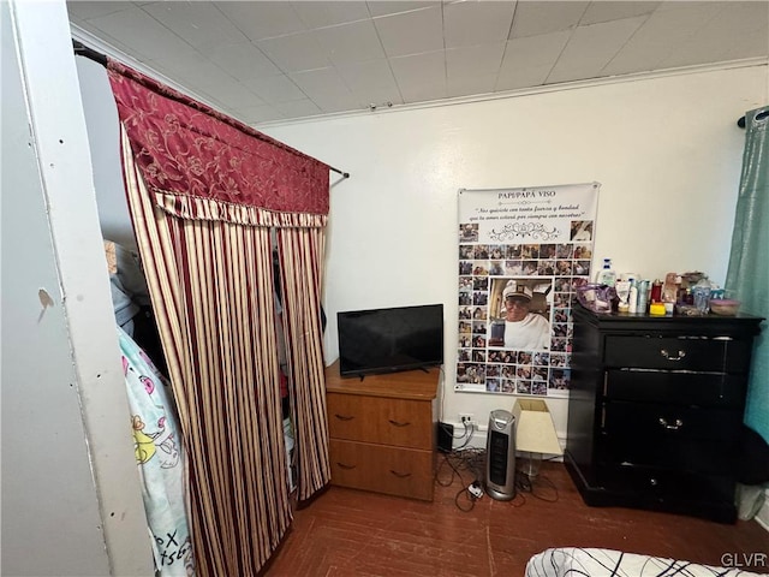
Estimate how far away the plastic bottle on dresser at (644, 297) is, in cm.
168.8
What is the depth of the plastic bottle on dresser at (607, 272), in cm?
191.1
